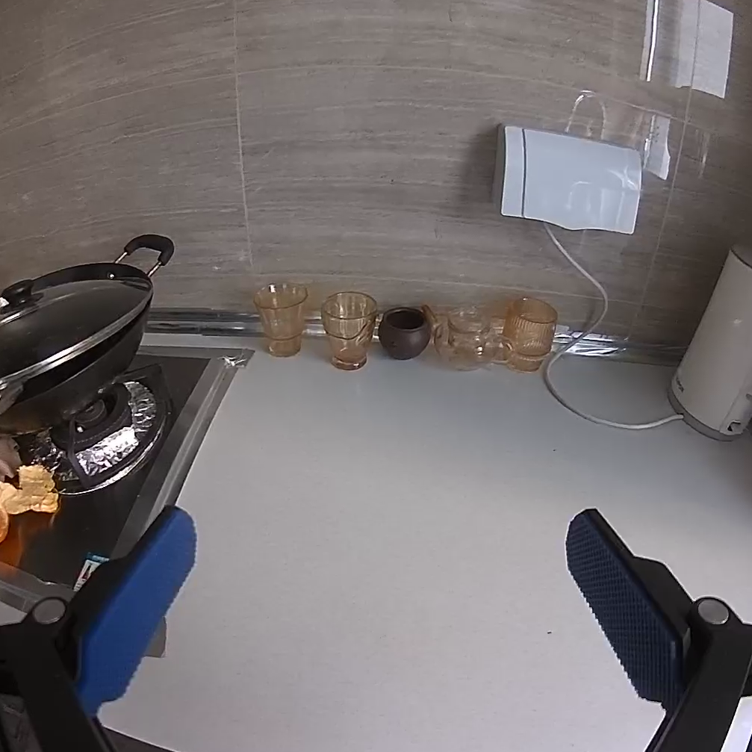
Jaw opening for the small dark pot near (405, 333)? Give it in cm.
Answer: 7.4 cm or so.
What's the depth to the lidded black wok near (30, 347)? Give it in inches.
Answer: It's 13.7 in away.
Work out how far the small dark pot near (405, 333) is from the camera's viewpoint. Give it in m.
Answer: Estimated at 0.618 m.
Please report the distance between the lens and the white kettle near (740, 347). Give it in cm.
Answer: The depth is 46.5 cm.
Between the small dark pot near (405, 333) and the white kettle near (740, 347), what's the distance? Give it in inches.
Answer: I get 18.3 in.
